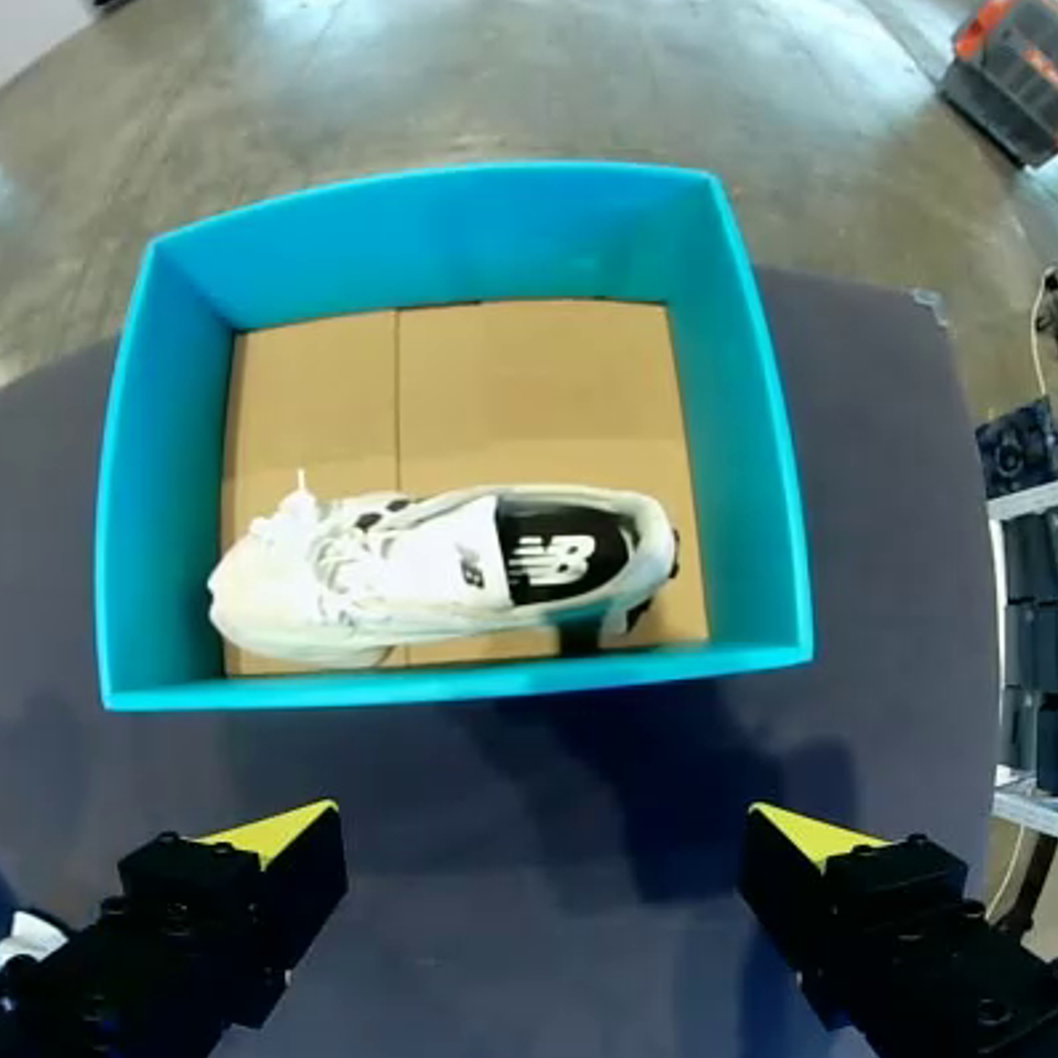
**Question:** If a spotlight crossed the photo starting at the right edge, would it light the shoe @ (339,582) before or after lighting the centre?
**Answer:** After.

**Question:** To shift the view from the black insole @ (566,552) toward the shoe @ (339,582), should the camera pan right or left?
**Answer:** Left.

